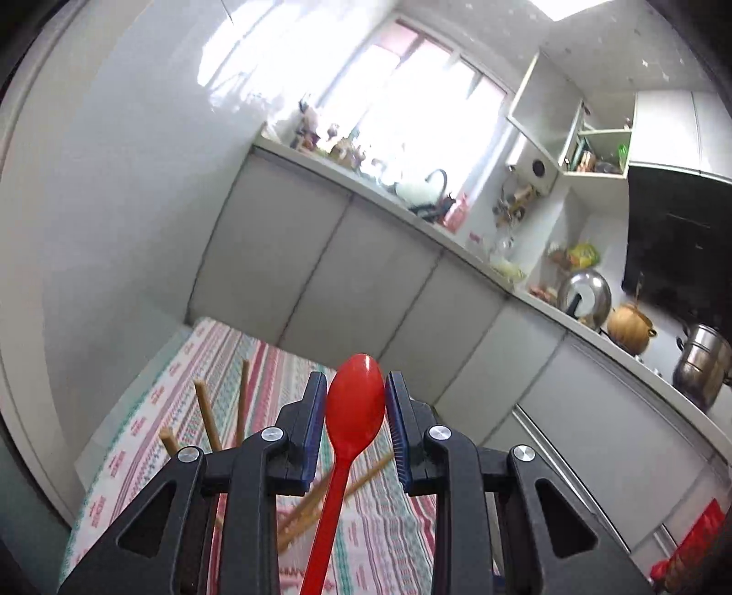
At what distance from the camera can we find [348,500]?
351mm

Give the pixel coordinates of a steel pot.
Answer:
(700, 366)

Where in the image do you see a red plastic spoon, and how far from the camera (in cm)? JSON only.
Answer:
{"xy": [352, 412], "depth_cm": 11.1}

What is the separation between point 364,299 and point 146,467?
0.91m

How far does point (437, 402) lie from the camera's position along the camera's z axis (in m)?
1.31

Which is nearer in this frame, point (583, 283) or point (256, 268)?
point (256, 268)

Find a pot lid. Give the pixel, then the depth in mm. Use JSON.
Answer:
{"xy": [585, 293], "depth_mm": 1057}

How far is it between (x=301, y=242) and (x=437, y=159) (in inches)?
45.34

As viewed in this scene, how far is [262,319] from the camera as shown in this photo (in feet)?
3.38

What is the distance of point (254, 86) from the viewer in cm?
51.3

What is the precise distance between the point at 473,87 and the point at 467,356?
180.7cm

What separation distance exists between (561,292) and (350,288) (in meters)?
1.12

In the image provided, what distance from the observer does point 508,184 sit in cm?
147.7

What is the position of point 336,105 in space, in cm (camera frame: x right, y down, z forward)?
(-12.9, -121.7, 135.6)

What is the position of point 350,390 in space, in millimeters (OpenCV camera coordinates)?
(-3, 35, 117)

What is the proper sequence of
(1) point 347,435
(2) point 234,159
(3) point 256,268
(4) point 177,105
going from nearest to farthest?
1. (1) point 347,435
2. (4) point 177,105
3. (2) point 234,159
4. (3) point 256,268

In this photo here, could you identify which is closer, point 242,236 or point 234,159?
point 234,159

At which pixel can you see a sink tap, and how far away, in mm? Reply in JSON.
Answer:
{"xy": [445, 184], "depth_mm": 1323}

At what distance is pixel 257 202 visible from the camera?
87.8 centimetres

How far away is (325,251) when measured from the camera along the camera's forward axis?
97.5 cm

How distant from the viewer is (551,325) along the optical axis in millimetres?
876
